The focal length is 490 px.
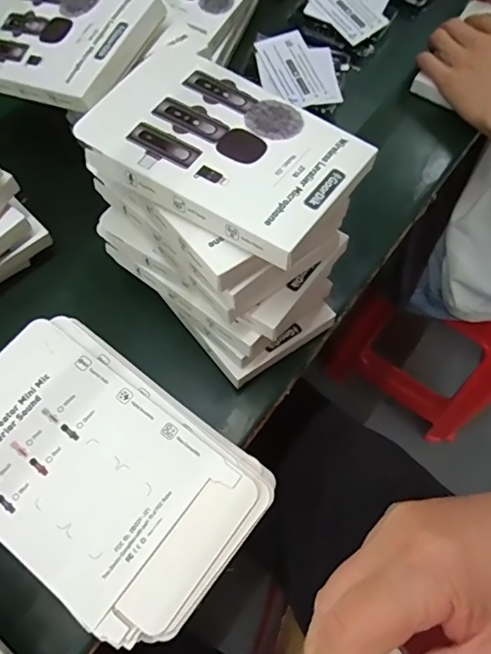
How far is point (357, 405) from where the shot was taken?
3.800ft

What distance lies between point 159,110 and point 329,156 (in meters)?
0.111

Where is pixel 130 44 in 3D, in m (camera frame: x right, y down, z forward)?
(-0.083, -0.202, 0.353)

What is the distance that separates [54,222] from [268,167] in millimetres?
247

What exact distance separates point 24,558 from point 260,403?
0.627 feet

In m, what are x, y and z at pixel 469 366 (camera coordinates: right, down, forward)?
(0.484, 0.086, 1.067)

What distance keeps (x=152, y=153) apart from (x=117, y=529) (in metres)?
0.225

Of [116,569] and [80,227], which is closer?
[116,569]

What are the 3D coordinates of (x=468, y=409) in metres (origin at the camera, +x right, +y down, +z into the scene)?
(0.433, 0.161, 0.957)

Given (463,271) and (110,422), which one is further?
(463,271)

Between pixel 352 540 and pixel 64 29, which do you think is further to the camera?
pixel 352 540

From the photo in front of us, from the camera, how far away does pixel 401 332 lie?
3.570 feet

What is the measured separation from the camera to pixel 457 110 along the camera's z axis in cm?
50.8

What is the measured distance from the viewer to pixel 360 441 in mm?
559

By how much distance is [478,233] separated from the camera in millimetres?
611

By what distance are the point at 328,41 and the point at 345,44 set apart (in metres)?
0.020

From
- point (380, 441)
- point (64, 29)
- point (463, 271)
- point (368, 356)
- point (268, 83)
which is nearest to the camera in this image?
point (64, 29)

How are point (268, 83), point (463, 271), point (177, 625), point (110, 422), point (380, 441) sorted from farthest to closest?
point (463, 271) > point (380, 441) > point (268, 83) > point (110, 422) > point (177, 625)

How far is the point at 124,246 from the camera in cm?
37.9

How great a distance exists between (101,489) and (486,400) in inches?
32.10

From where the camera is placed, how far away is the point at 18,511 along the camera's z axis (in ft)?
0.964

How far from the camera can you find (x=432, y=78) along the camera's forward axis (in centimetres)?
51.8

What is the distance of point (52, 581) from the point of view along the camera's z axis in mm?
280
